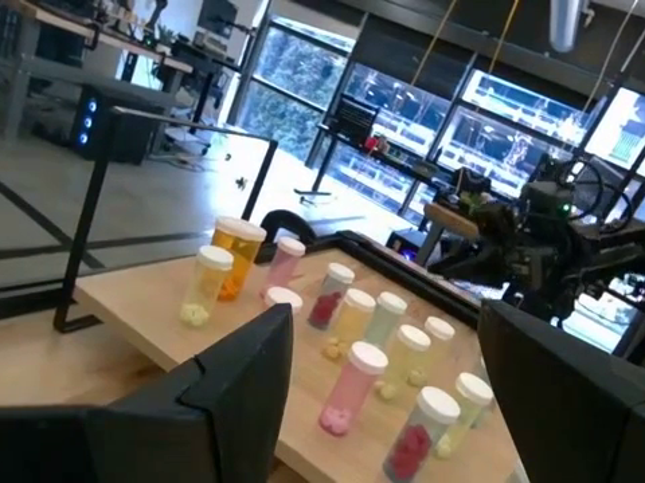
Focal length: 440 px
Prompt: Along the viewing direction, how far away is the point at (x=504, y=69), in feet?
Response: 12.3

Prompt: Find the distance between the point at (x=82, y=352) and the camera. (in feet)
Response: 1.1

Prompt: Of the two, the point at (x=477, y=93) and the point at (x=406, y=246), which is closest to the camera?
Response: point at (x=406, y=246)

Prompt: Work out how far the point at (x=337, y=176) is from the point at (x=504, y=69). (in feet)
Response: 5.8

